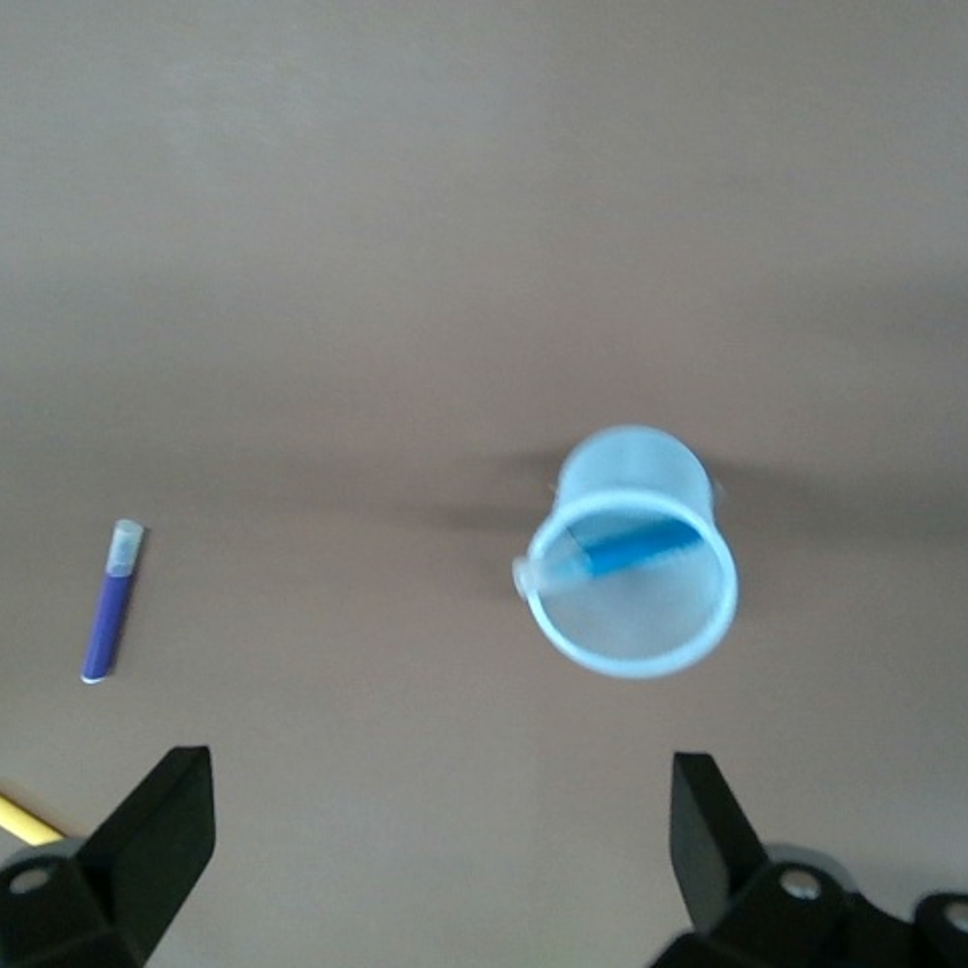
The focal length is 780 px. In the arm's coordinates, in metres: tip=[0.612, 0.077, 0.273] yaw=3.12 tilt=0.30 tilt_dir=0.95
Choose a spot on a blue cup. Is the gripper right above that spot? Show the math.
Blue cup: pixel (638, 474)
Spot straight below the gripper: (562, 420)
Error right in the picture ≈ 0.039 m
Error up in the picture ≈ -0.006 m
Picture right, in the arm's axes = (cos(yaw), sin(yaw)) = (cos(3.12), sin(3.12)) = (-1.000, 0.022)
Picture up, in the arm's axes = (-sin(yaw), cos(yaw)) = (-0.022, -1.000)
Move = error right × picture right + error up × picture up = 0.039 × (-1.000, 0.022) + (-0.006) × (-0.022, -1.000) = (-0.039, 0.007) m
Goal = tip + move = (0.612, 0.077) + (-0.039, 0.007) = (0.573, 0.084) m
Length of the move = √((-0.039)² + 0.007²) = 0.040 m
Lined up (within 0.02 m)? 0.040 ≥ 0.02, so no
